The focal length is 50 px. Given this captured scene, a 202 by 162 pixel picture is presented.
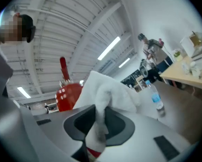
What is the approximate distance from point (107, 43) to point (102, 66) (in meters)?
2.048

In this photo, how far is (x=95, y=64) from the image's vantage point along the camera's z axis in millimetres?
3474

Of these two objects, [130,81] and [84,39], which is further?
[130,81]

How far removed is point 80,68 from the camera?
296.8cm

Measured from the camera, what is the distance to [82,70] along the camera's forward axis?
10.694ft

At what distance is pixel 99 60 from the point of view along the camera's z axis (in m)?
3.273

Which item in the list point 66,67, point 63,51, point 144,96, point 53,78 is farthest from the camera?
point 53,78

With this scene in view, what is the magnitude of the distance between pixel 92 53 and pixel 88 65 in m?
0.882

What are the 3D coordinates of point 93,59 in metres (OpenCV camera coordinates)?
(-0.445, -1.269, 2.953)

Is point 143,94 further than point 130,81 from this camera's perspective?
No

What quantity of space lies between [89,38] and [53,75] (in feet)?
8.113

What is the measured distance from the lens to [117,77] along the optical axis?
216.59 inches

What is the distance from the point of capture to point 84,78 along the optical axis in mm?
4356

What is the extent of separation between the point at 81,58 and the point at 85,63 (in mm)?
492

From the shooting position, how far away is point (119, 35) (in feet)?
6.990

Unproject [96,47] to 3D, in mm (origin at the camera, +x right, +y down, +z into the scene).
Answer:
(-228, -1613, 2275)

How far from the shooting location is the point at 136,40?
7.545 feet

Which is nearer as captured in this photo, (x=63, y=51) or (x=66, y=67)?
(x=66, y=67)

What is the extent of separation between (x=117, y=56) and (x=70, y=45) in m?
3.754

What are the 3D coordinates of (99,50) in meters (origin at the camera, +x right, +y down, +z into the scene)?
(-0.046, -1.644, 2.547)

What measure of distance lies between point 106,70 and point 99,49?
208.4cm

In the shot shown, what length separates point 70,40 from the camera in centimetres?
136.6

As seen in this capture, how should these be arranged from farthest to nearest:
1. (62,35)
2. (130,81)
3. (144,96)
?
(130,81), (62,35), (144,96)
